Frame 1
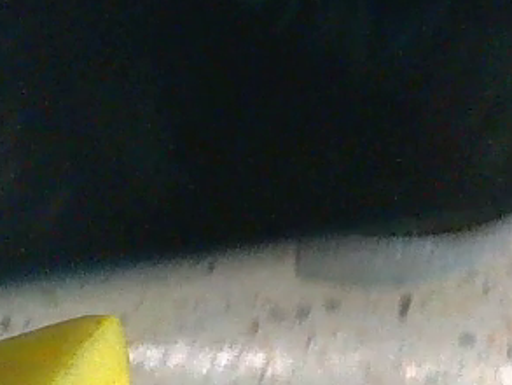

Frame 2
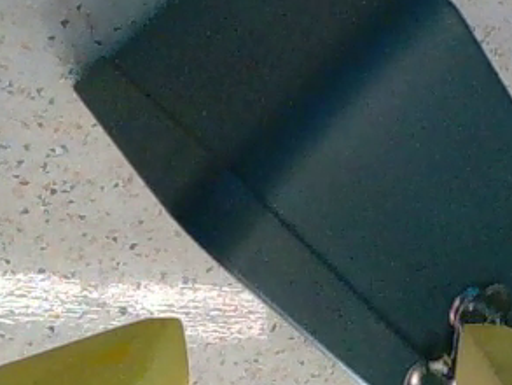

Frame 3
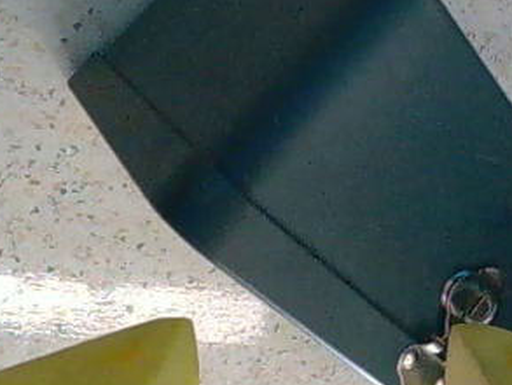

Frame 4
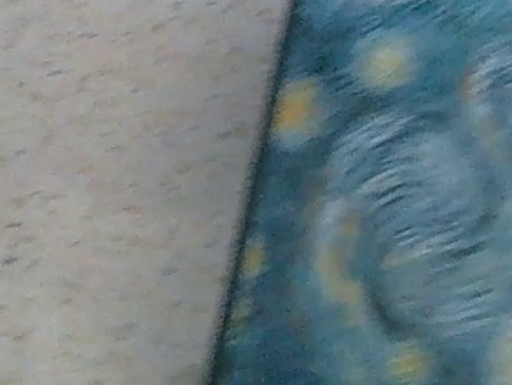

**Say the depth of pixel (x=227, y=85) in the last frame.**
24.4 cm.

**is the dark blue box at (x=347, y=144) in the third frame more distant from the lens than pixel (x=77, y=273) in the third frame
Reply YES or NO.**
NO.

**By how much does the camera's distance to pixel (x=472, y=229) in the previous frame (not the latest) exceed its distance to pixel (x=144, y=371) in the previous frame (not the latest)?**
9.6 cm.

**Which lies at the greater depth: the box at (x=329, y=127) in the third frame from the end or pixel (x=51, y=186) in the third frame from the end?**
Pixel (x=51, y=186) in the third frame from the end.

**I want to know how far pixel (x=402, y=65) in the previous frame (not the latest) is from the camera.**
14.8 cm.

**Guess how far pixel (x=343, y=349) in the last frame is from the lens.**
14.6 cm.

